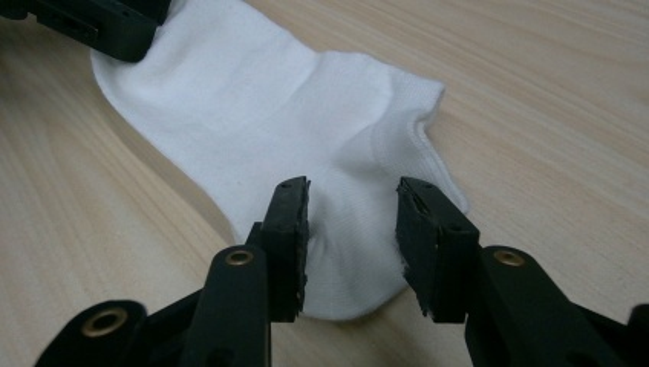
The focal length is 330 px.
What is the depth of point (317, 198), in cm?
10.1
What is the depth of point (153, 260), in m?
0.117
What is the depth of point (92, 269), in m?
0.117
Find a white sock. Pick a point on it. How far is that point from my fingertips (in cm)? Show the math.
Where the fingertips would meet: pixel (350, 202), depth ≈ 11.2 cm
White sock: pixel (262, 110), depth ≈ 13.2 cm
Forward = object depth − fingertip depth = 13.2 − 11.2 = 2.0 cm
Right of the fingertips ≈ -3.3 cm
Down from the fingertips ≈ -3.5 cm
Straight-line distance = √(forward² + right² + down²) = √(2.0² + (-3.3)² + (-3.5)²) = 5.2 cm
